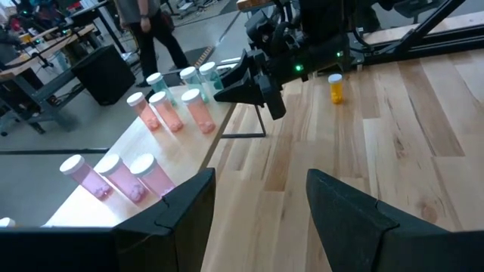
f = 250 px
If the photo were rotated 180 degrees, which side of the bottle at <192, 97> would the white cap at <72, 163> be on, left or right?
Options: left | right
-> right
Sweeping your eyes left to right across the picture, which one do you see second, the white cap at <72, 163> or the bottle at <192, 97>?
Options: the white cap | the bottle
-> the bottle
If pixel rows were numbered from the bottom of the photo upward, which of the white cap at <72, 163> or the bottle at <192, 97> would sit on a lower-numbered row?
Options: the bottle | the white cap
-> the white cap
